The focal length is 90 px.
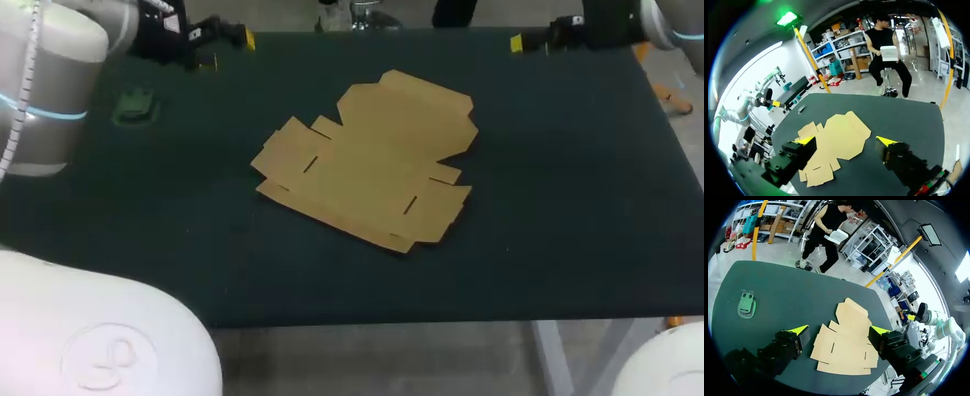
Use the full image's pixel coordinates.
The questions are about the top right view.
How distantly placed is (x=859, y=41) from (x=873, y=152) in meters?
2.821

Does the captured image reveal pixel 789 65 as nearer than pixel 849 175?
No

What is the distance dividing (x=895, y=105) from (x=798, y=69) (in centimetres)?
359.5

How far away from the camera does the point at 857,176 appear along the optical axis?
217mm

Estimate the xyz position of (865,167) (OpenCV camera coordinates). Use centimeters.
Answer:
(7.2, 21.9, 23.3)

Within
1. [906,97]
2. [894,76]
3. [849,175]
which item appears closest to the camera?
[849,175]

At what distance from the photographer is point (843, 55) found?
2481 millimetres

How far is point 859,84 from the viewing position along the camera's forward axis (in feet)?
7.378

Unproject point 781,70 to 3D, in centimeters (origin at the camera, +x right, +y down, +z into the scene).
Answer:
(-234.6, -129.4, 231.7)

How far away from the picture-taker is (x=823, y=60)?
9.479 feet

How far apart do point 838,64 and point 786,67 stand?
198.1 centimetres

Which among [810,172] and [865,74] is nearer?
[810,172]

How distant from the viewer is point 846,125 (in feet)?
1.345

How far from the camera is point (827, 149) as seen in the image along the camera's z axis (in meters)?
0.342

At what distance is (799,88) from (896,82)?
208.6 cm

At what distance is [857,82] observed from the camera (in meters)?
2.352

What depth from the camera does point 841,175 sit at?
23.6 cm
